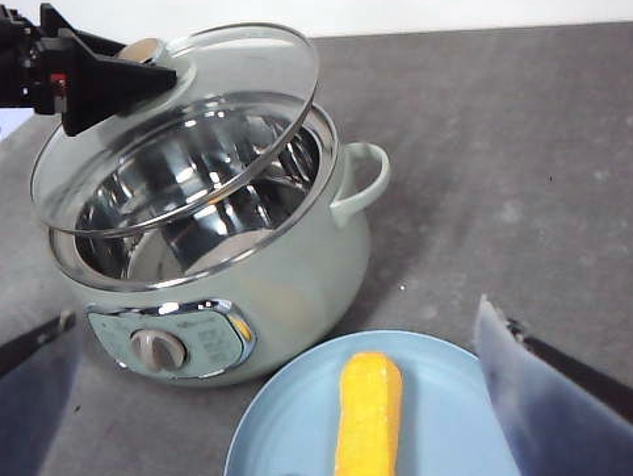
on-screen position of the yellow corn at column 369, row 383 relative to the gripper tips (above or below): Below.
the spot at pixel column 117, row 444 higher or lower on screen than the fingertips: Lower.
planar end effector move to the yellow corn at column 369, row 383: 5.8 cm to the right and 17.3 cm down.
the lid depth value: 55.1 cm.
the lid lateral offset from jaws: 8.9 cm to the left.
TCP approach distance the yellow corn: 20.8 cm.
